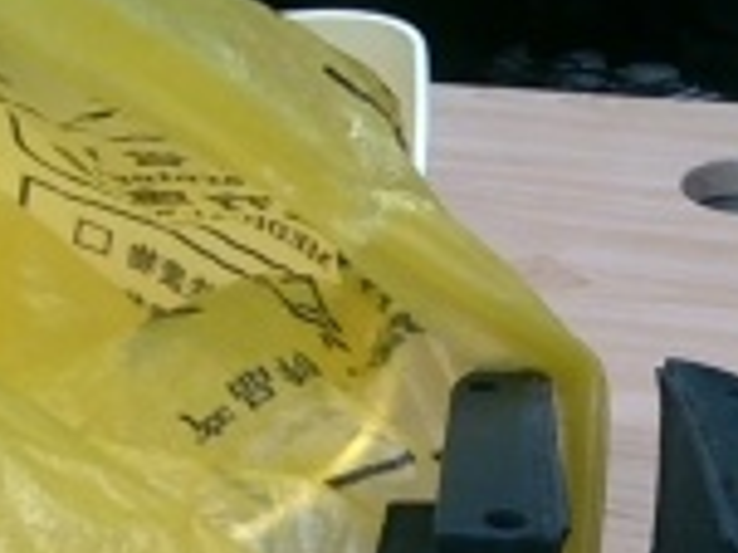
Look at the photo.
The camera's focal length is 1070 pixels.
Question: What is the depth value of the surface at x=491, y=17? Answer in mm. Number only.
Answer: 2157

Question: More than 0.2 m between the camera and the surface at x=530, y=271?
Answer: yes

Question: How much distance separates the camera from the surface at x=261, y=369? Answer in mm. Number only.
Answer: 163

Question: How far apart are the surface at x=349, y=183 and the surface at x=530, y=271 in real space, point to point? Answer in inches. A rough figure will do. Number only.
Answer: 11

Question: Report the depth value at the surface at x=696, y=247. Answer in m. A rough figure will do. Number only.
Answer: 0.40

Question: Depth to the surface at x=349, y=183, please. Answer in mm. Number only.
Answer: 130

